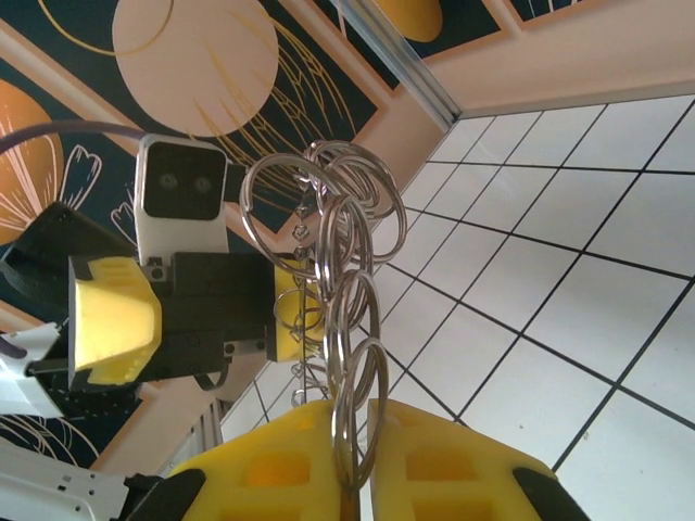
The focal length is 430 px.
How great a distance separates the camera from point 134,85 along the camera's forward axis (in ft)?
2.203

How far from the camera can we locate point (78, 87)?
0.646m

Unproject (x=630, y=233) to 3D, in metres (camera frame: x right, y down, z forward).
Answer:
(0.257, -0.028, 0.386)

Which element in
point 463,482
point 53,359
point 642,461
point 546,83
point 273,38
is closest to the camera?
point 463,482

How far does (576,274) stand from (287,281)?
30.0cm

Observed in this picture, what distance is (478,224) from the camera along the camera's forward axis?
55.8 centimetres

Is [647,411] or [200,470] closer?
[200,470]

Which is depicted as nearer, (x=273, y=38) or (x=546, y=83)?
(x=546, y=83)

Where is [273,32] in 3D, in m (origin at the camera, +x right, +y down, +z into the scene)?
(-0.126, -0.395, 0.722)

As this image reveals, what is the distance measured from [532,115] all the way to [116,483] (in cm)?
71.8

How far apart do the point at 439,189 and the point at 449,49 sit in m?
0.235

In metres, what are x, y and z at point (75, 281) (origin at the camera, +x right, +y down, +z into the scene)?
(-0.104, 0.006, 0.163)

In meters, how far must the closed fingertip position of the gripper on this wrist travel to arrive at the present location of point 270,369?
0.678

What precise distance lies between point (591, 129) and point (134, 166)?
0.661 metres

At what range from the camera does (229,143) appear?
2.428 feet

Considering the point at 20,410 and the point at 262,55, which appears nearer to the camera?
the point at 20,410

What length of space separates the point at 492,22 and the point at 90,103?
0.607 meters

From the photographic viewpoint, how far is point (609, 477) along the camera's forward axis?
0.287 meters

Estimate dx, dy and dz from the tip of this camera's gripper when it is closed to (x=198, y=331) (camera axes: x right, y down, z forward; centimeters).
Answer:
(-8.3, 0.2, 14.0)

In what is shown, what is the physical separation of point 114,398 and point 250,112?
22.06 inches

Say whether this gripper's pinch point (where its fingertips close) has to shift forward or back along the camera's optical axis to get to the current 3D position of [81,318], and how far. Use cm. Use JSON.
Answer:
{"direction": "forward", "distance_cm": 6.7}

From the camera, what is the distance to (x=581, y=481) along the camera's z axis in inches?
11.73

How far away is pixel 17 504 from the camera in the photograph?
1.369 feet

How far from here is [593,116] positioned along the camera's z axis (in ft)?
1.688

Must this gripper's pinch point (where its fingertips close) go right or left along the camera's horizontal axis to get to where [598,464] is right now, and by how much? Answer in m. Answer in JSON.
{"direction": "right", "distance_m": 0.174}

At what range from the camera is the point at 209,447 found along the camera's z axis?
0.737 m

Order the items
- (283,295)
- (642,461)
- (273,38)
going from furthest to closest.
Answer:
(273,38) > (642,461) > (283,295)
